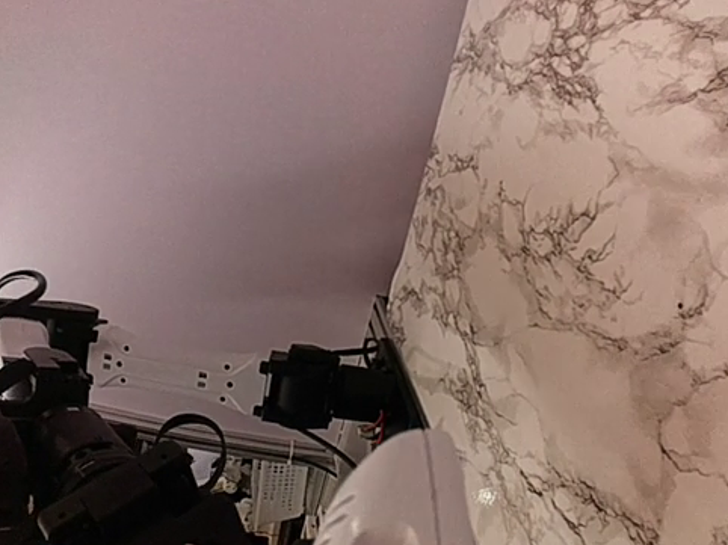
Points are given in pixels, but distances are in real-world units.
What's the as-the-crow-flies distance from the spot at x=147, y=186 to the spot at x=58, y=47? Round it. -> 0.25 meters
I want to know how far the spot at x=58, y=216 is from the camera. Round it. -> 0.68 meters
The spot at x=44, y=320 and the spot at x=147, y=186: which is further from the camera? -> the spot at x=147, y=186
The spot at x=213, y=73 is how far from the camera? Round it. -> 0.64 meters
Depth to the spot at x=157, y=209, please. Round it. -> 0.69 meters
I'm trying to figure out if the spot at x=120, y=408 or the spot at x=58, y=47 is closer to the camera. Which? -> the spot at x=58, y=47
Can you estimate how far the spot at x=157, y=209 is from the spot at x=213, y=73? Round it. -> 0.20 meters
